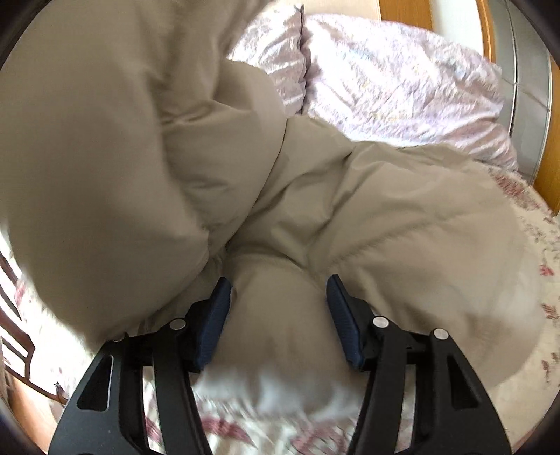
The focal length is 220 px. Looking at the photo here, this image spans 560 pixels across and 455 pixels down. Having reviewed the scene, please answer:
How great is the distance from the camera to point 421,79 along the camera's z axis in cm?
28.0

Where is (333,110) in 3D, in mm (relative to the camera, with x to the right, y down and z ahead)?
(105, -231, 373)

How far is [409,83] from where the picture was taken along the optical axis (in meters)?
0.29

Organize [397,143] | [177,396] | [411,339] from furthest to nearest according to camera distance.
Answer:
[397,143]
[411,339]
[177,396]

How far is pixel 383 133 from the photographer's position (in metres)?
0.36

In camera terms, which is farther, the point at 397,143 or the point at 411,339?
the point at 397,143

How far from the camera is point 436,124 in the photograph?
0.31m

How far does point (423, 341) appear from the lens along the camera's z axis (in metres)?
0.06

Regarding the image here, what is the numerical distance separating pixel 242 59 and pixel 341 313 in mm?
492

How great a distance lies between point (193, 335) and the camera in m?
0.07

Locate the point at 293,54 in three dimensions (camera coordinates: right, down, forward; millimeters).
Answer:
(29, -363, 344)

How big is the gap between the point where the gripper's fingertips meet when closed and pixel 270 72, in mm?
418

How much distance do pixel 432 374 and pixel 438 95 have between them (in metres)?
0.48

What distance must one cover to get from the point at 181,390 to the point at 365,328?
0.217 ft

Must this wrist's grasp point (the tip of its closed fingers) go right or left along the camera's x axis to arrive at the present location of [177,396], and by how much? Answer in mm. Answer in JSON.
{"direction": "left", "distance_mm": 28}

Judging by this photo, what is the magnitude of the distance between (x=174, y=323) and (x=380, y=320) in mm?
79

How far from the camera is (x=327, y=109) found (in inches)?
14.84

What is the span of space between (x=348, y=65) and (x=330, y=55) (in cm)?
4.6

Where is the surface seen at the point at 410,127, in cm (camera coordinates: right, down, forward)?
(25.9, -19.8, 33.5)

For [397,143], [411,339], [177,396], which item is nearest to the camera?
[177,396]

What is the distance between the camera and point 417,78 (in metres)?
0.28

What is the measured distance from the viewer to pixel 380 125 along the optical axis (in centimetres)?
35.3

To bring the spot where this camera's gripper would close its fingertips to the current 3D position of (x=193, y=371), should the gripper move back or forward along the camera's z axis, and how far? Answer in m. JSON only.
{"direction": "back", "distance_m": 0.072}

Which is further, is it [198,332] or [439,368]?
[198,332]

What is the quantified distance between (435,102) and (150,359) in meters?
0.53

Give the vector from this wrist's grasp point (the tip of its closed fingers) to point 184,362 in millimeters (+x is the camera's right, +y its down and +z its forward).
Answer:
(-33, 9, -72)
